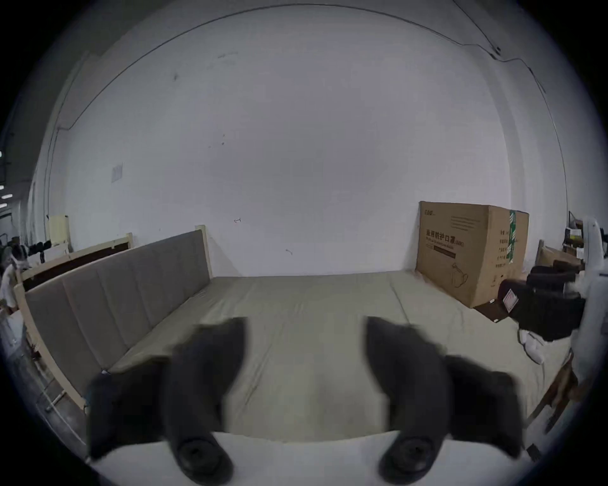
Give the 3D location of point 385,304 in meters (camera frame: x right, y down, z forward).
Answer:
(0.377, 0.285, 0.758)

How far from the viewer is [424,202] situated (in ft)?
3.421

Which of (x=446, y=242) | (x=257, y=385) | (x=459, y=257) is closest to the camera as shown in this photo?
(x=257, y=385)

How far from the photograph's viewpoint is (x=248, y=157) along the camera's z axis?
104.4cm

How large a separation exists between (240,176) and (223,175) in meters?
0.124

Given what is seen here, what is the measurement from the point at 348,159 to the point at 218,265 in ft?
3.744

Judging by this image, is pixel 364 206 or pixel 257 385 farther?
pixel 364 206

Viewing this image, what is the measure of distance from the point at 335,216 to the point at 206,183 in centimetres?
89.8

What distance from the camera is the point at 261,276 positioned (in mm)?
1187

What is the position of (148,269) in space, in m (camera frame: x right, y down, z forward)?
(-0.687, 0.114, 0.593)

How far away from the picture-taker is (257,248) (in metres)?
1.164

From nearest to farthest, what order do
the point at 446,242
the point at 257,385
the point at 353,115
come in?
the point at 257,385, the point at 446,242, the point at 353,115

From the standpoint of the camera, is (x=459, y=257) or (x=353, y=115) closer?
(x=459, y=257)

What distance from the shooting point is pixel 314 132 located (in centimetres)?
100.5

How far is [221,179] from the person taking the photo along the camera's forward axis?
3.526ft

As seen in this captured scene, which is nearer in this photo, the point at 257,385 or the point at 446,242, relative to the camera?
the point at 257,385

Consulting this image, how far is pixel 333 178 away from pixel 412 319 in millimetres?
887

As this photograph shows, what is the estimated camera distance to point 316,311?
2.465ft

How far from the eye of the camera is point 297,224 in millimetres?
1129

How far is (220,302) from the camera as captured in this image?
840mm

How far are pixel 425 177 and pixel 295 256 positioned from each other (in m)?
1.063

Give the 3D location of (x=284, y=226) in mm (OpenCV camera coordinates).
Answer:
(-127, -109, 1134)

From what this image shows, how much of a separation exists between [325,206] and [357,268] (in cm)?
47.1
